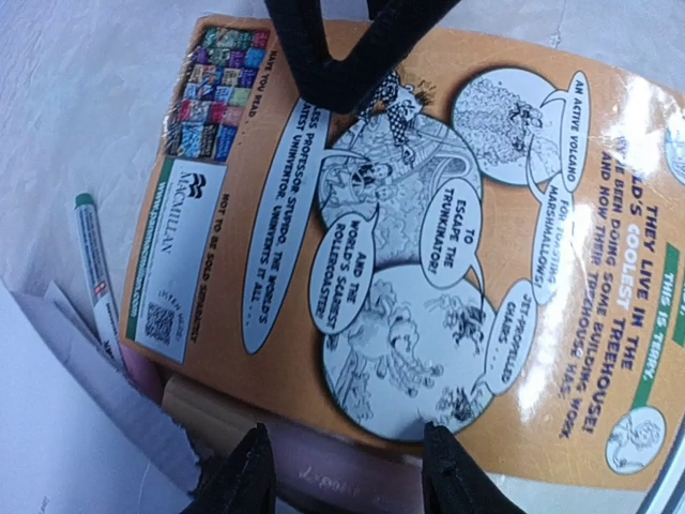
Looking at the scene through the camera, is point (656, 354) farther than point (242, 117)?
No

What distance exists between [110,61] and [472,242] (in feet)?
0.728

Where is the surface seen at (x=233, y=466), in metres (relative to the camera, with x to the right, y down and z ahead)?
(-0.024, 0.045, 0.072)

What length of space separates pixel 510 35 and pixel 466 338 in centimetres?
12.3

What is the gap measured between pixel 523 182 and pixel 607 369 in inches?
2.32

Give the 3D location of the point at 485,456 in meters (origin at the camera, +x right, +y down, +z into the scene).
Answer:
(0.040, 0.057, 0.093)

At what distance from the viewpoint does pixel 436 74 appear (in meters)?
0.104

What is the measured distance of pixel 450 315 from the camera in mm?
98

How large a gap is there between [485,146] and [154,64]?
17.0cm

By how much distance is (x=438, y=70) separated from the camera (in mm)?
103

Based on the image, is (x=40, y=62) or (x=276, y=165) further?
(x=40, y=62)

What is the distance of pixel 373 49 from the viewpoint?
0.075 meters

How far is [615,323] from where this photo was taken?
86 mm

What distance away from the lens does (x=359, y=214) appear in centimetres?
10.5

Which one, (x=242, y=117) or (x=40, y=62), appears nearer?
(x=242, y=117)

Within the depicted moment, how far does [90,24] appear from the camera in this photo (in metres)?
0.191

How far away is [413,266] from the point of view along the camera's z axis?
3.96 inches
